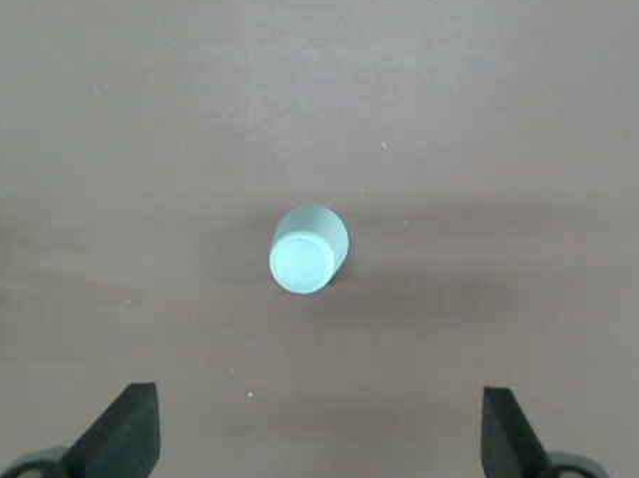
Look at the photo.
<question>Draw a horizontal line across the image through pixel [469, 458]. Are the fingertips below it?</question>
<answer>No.</answer>
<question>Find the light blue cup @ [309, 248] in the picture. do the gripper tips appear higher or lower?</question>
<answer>The gripper tips are lower in the picture.</answer>
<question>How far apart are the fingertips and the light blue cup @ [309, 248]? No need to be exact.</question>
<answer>31 cm, roughly.</answer>
